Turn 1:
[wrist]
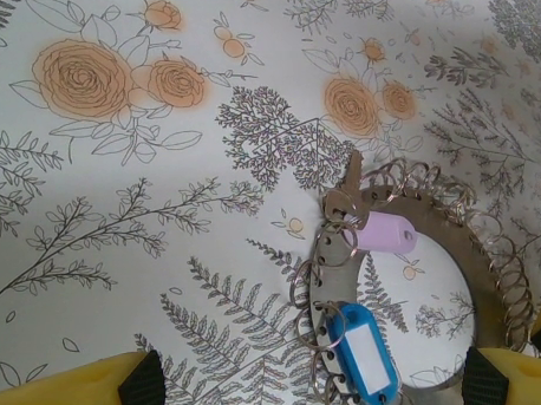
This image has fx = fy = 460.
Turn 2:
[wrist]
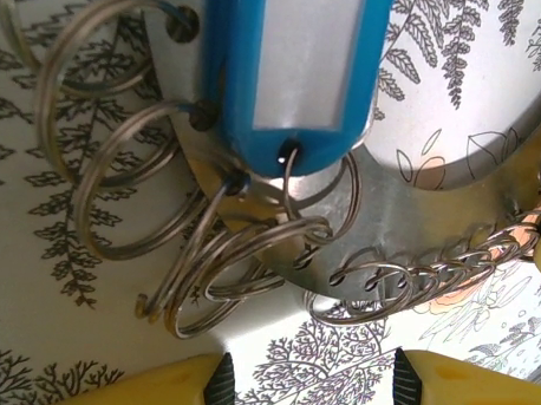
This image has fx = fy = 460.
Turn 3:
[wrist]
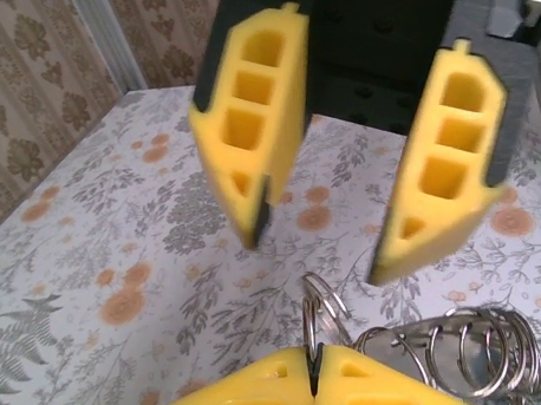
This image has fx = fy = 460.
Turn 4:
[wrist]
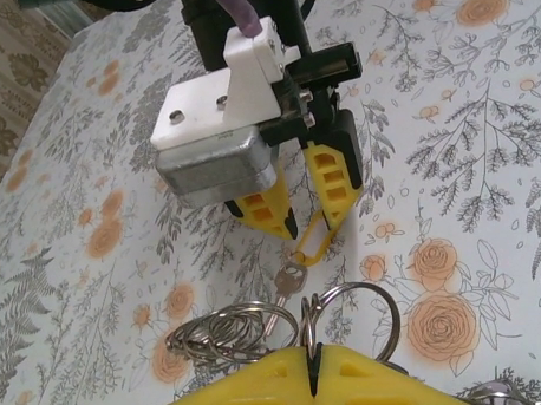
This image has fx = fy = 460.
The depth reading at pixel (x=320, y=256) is 31.7 cm.
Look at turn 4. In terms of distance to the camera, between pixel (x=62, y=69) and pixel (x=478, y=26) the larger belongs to pixel (x=62, y=69).
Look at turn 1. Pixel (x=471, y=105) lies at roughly 33.4 cm from the camera.
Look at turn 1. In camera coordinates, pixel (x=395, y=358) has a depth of 22.9 cm.
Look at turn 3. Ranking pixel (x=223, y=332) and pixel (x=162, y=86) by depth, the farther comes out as pixel (x=162, y=86).
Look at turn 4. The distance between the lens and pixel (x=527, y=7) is 33.3 cm.
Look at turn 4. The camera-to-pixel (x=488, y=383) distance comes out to 22.3 cm.
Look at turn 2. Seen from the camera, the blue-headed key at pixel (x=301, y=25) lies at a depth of 5.7 cm.
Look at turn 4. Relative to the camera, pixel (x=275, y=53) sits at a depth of 16.0 cm.
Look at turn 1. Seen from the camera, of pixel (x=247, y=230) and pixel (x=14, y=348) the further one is pixel (x=247, y=230).
